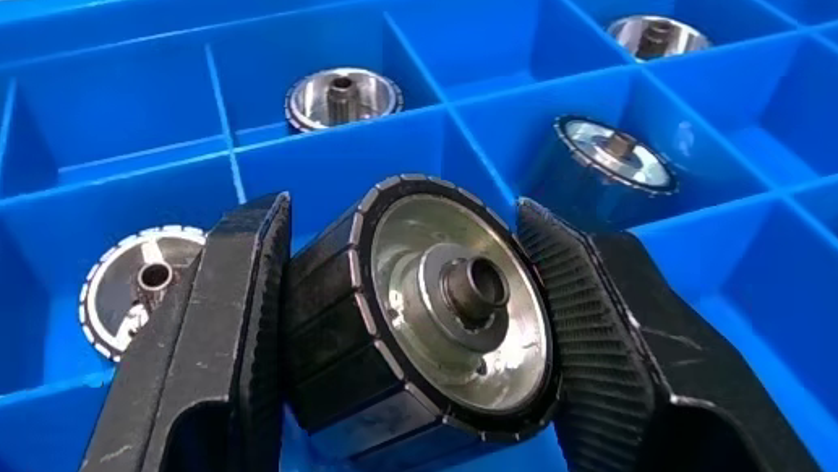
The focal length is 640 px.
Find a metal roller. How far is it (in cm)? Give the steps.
Pixel: (419, 344)
Endpoints: (365, 197), (453, 462)
Size in the image = √((453 - 365)² + (462 - 197)²) = 279 px
True size ≈ 3.4 cm
Distance from the camera = focal length · true size / size in the image = 640 · 3.4 / 279 = 7.8 cm
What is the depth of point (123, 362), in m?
0.07
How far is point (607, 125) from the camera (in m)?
0.17
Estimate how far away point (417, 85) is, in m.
0.17
